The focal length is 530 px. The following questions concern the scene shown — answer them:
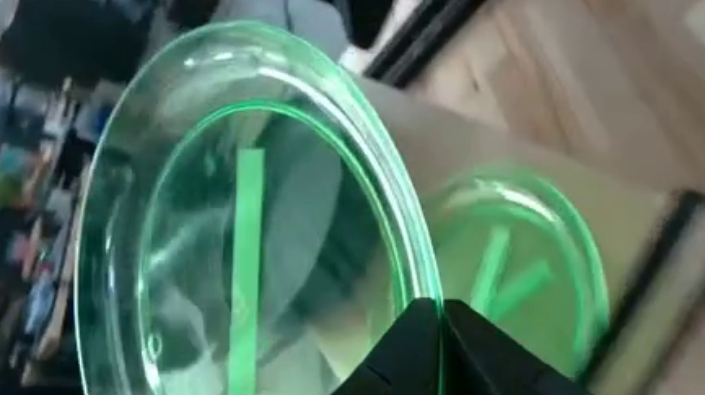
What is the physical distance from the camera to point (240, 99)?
168 mm

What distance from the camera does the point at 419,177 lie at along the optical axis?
1.157ft

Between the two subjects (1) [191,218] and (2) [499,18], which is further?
(2) [499,18]

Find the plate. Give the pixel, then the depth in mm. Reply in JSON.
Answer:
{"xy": [248, 228], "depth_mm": 172}

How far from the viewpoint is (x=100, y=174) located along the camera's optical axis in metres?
0.19

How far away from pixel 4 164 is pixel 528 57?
173.64 inches

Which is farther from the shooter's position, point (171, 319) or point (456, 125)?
point (456, 125)

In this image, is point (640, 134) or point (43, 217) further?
point (43, 217)

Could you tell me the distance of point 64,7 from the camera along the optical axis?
4.82 m

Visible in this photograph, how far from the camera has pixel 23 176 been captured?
4035 mm

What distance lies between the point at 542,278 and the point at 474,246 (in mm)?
50

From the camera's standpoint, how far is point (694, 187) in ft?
1.12

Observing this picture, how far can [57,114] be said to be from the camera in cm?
435.5

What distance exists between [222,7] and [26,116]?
1.78 metres

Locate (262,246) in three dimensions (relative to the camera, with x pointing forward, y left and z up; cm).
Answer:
(16.9, 2.8, -1.6)

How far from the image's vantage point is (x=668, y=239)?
6.80 inches

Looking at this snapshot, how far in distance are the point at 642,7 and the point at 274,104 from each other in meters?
0.38

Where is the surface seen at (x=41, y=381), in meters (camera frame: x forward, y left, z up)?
(3.575, 2.057, -1.226)
